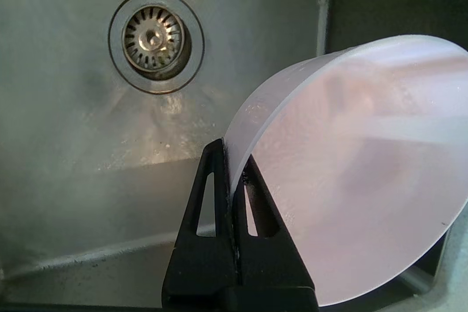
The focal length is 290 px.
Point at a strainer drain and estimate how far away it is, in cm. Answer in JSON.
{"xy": [153, 32], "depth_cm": 34.5}
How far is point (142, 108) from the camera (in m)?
0.362
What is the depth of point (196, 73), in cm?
36.9
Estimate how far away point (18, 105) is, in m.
0.317
